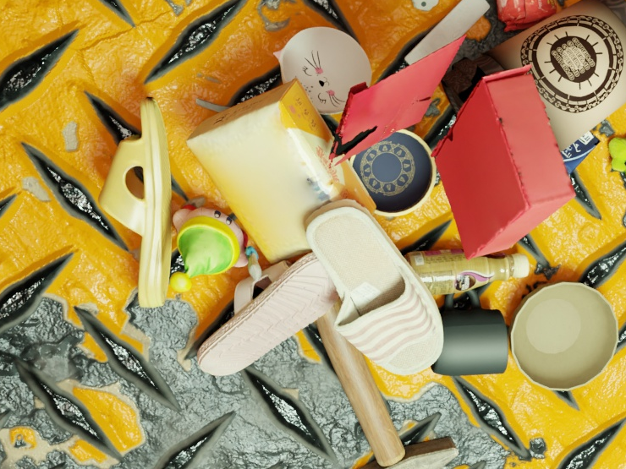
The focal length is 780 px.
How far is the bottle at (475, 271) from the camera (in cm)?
103.6
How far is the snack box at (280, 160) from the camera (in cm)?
92.9
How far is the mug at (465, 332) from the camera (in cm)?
104.0
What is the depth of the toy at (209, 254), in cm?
94.8
